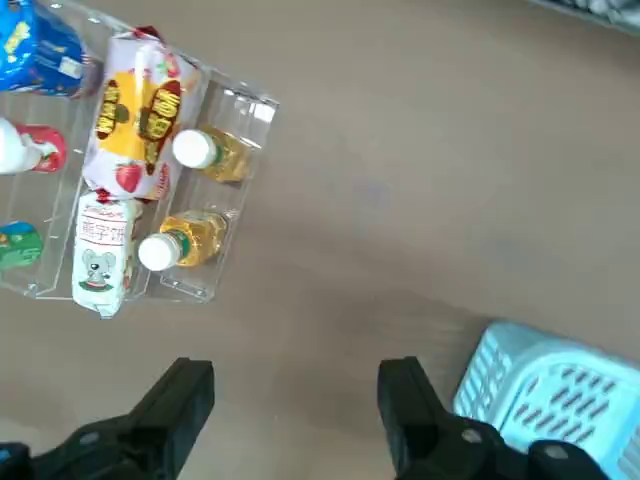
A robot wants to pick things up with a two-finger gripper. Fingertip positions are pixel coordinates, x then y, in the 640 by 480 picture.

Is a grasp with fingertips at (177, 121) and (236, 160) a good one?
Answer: Yes

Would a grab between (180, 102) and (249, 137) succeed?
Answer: No

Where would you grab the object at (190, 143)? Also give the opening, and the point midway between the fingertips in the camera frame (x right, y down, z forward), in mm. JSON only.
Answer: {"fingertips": [[177, 122], [209, 188]], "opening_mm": 80, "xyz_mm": [-146, -100, 435]}

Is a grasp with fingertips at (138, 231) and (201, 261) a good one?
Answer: Yes

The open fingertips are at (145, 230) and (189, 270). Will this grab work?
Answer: Yes

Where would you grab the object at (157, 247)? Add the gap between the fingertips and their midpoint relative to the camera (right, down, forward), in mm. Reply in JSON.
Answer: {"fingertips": [[145, 225], [195, 268]], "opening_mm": 76, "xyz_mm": [-179, 4, 454]}

